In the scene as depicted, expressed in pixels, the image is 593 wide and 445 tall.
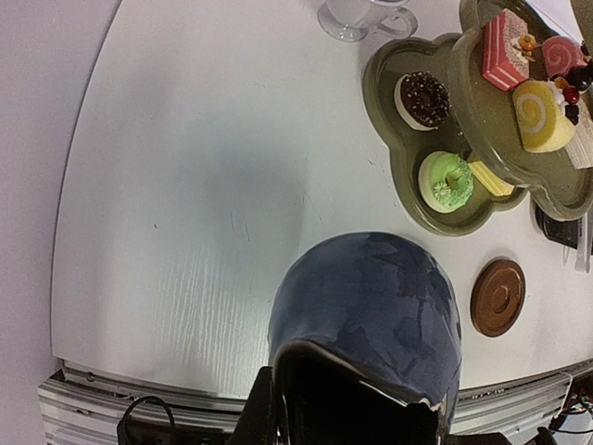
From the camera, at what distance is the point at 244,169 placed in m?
0.30

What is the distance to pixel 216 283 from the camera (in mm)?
298

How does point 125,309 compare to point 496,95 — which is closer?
point 496,95

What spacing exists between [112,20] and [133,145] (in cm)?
16.4

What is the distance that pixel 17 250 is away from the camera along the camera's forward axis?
20.4 centimetres

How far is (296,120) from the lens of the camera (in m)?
0.31

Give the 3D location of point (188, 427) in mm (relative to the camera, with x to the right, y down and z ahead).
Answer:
(-108, 230, 281)

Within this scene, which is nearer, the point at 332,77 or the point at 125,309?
the point at 125,309

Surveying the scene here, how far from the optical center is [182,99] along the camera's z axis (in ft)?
0.96

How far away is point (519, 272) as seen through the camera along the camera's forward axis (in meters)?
0.36

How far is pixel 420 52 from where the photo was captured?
0.33m

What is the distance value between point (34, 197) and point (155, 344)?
0.616 feet

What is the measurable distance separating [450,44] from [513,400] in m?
0.56

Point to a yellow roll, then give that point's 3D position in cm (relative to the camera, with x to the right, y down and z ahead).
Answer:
[537,113], at (19.9, -8.2, 18.6)

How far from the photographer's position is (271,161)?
1.009 feet

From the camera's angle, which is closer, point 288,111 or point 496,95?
point 496,95

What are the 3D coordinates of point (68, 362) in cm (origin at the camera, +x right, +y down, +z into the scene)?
(-25.3, 16.6, 27.6)

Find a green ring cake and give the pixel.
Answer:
(446, 181)

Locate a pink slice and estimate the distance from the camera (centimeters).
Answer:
[505,48], 17.8 centimeters

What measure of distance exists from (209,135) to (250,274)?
0.467ft

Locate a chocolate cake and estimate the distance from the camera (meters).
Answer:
(423, 98), 0.306 meters
